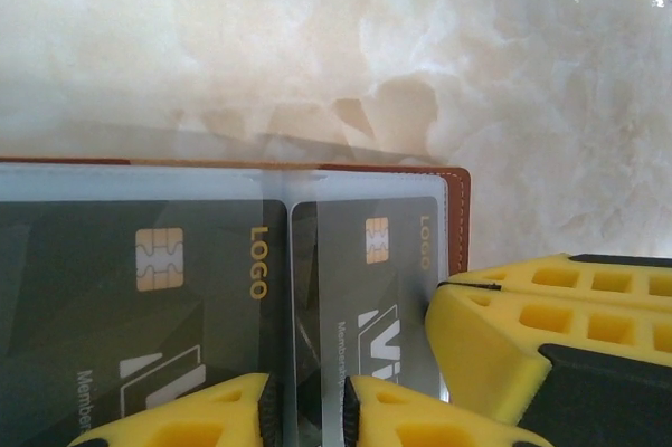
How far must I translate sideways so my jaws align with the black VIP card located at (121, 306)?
32 mm to the left
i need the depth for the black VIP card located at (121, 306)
~74 mm
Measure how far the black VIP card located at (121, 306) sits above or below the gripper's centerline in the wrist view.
29 mm up
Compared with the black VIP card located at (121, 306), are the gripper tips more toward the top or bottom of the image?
bottom
